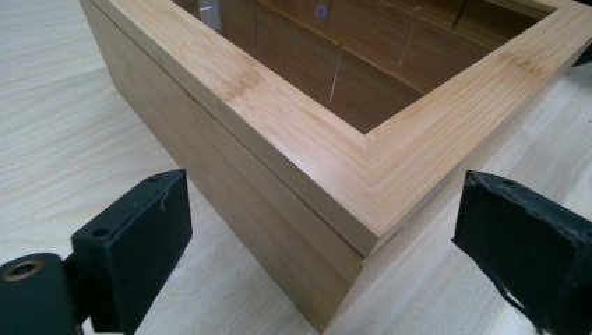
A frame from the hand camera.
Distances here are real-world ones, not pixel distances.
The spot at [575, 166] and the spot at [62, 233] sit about 329 mm from each other.
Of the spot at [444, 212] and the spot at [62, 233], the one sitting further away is the spot at [444, 212].
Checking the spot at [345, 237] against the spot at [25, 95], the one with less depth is the spot at [345, 237].
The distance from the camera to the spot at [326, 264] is 88 mm.
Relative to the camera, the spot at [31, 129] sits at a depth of 200 mm.
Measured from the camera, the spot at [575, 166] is 217 mm away.
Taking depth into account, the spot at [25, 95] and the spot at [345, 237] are 267 mm apart.
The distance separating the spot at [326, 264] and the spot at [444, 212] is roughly 121 mm.
